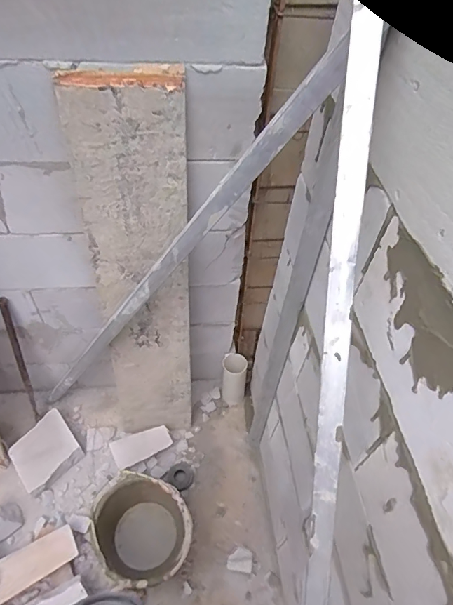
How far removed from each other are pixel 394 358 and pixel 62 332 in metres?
1.052

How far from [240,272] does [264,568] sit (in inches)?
34.92

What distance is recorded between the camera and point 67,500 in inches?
53.84

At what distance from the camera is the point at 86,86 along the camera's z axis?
76.2 cm

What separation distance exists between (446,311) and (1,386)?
5.001 feet

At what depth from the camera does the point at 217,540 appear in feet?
4.458

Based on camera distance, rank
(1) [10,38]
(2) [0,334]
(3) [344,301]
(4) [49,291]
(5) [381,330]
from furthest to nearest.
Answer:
(2) [0,334] → (4) [49,291] → (1) [10,38] → (5) [381,330] → (3) [344,301]

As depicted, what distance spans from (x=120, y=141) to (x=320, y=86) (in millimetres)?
427

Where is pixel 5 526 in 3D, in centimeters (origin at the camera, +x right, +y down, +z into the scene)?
(-66.6, 67.6, 128.8)

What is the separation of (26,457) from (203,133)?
1.164m

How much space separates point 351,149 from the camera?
0.496 m

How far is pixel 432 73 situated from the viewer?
0.470 m

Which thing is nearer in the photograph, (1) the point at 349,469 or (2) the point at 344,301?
(2) the point at 344,301

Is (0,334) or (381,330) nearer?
(381,330)

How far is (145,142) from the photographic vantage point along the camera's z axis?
844mm

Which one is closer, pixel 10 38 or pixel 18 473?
pixel 10 38

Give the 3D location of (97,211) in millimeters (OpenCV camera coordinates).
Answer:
(-286, -201, 943)

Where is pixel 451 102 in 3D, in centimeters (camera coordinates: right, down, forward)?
(23.5, -20.8, 44.5)

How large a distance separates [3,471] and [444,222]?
4.915 ft

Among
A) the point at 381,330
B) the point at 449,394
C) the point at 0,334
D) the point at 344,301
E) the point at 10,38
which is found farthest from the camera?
the point at 0,334

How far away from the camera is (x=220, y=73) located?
77.8 cm

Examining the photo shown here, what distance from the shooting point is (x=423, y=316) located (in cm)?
51.1

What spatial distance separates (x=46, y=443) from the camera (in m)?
1.416
